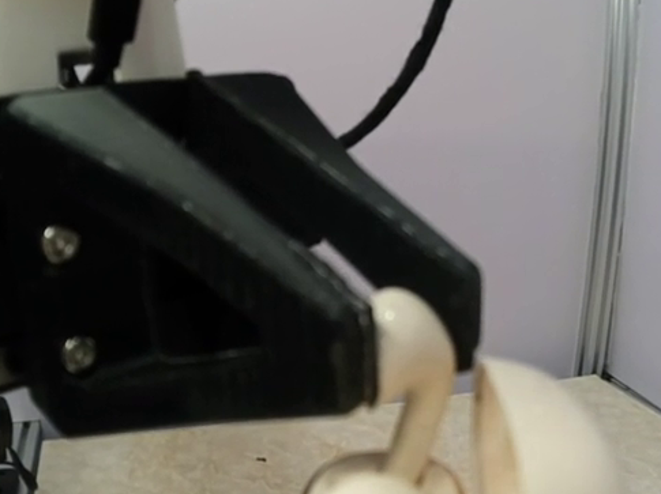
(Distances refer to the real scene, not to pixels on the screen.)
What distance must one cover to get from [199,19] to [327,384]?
0.687 metres

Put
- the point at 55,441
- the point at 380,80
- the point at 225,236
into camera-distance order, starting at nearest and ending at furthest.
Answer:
1. the point at 225,236
2. the point at 55,441
3. the point at 380,80

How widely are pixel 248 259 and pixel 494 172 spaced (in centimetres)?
80.3

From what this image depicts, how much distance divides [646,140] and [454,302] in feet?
2.810

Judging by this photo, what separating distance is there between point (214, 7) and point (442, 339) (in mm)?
683

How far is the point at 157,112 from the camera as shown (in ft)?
0.459

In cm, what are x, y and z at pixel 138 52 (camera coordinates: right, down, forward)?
(-4.5, -4.6, 15.9)

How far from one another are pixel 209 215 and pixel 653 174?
0.869 metres

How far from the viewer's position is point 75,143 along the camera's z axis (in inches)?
4.05

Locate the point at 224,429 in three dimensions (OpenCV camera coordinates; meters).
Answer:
(-0.118, 0.201, 0.750)

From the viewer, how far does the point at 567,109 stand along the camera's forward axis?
87.0cm

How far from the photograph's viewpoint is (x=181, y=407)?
10.8 cm

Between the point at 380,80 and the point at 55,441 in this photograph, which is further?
the point at 380,80

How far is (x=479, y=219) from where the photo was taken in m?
0.864

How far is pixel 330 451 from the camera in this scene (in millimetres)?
707

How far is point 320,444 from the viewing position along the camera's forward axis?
0.722 m

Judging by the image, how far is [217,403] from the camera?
0.102 meters

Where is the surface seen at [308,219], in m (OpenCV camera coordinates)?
(-0.004, -0.005, 0.122)

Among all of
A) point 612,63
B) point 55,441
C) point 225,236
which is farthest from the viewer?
point 612,63

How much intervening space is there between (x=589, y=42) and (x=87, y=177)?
0.884m

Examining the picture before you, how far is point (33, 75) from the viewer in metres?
0.144

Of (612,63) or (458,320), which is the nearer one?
(458,320)

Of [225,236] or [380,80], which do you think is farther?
[380,80]
